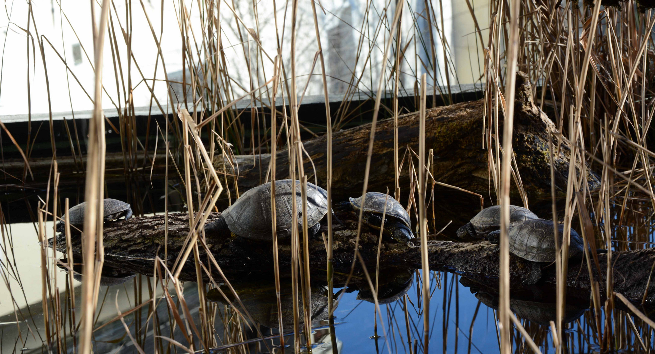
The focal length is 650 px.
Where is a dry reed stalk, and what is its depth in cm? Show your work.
Position in the image: (273, 205)
Endpoints: (275, 55), (283, 351)
Span in the image = sqrt((283 - 275)**2 + (351 - 55)**2) = 296 px
True span ~ 52.0 cm
Depth = focal length * true span / span in the image = 650 * 52.0 / 296 = 114.2 cm
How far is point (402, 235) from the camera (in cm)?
172.1
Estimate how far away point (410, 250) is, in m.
1.700
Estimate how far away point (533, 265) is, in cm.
150.4
